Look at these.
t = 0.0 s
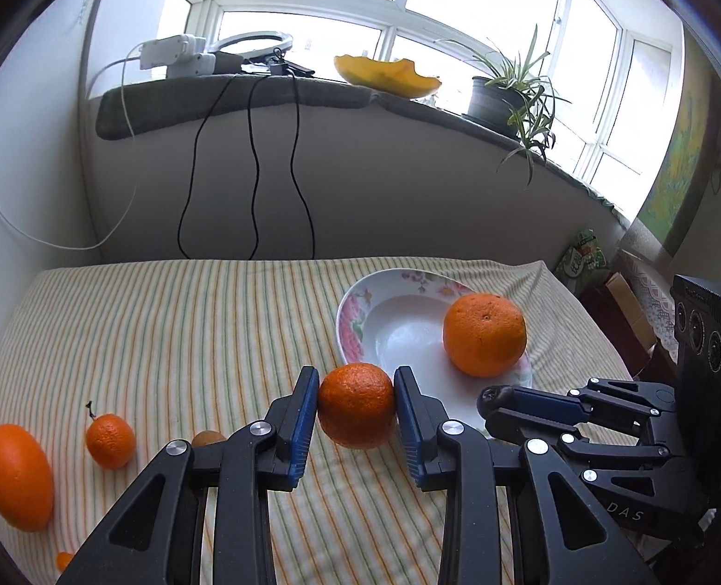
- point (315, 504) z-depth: 133 millimeters
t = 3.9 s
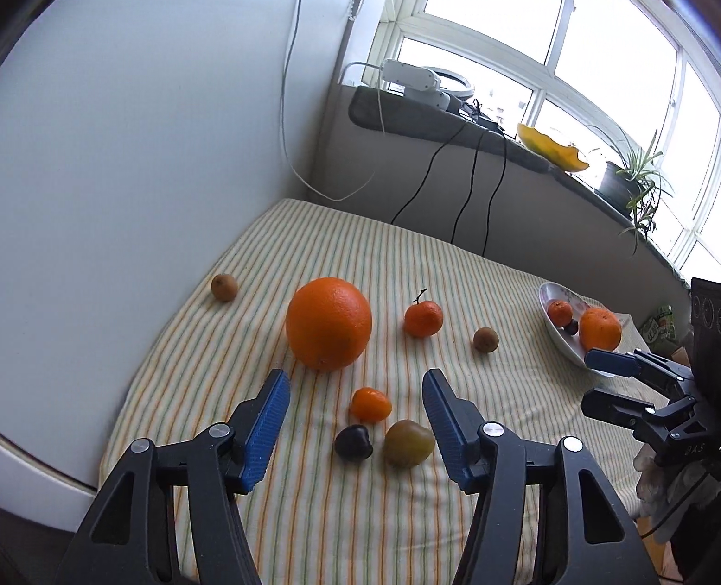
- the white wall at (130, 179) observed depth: 120 millimeters
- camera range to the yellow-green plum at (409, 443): 158 millimeters
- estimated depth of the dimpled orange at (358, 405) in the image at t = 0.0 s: 103 millimeters
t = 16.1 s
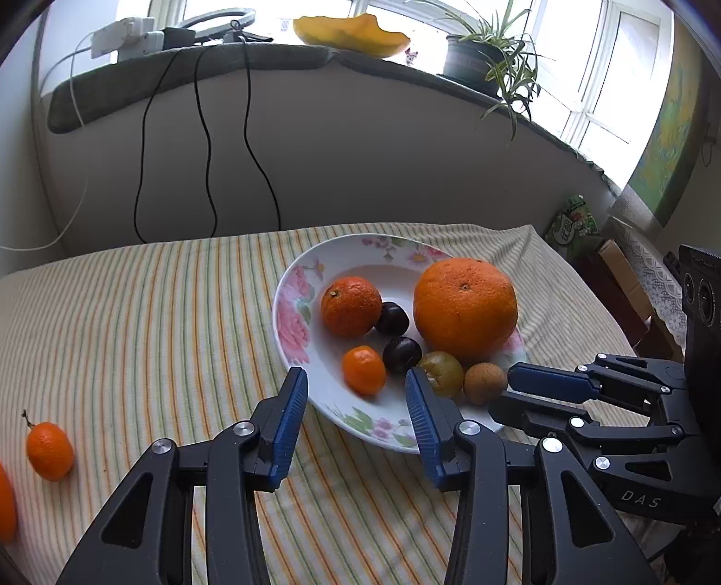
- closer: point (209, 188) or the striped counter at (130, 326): The striped counter at (130, 326)
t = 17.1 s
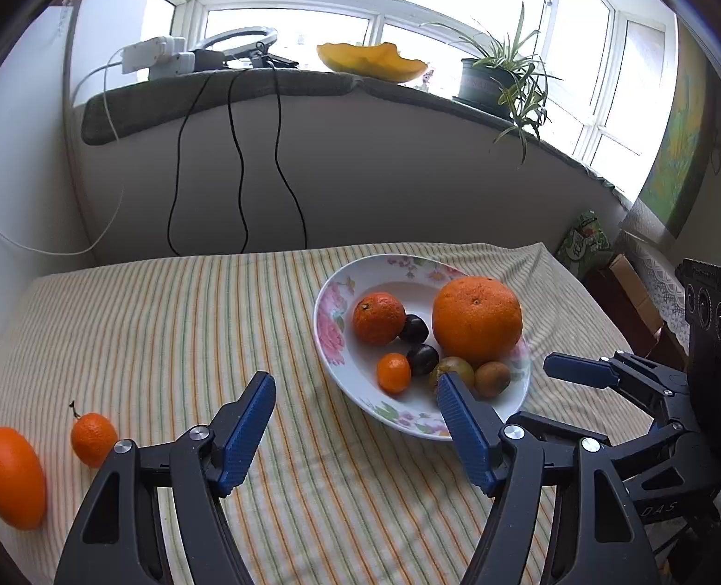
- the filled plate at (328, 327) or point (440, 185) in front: The filled plate at (328, 327)
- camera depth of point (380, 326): 202 millimeters
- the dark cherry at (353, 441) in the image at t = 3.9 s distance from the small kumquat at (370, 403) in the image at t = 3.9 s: 31 millimeters
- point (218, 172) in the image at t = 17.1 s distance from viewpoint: 341 millimeters
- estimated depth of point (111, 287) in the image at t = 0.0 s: 206 millimeters
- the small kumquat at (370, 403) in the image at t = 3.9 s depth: 181 millimeters
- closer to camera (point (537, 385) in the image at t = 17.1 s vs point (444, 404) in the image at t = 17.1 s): Point (444, 404) in the image at t = 17.1 s
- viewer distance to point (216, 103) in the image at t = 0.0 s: 280 millimeters
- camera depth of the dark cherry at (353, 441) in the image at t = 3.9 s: 157 millimeters
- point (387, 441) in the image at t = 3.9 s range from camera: 164 millimeters
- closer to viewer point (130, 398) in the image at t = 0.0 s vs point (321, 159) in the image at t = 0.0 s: Point (130, 398) in the image at t = 0.0 s
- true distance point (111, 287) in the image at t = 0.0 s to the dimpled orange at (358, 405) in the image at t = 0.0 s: 274 millimeters
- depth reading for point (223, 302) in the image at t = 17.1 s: 228 millimeters
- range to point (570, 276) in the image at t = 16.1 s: 340 millimeters
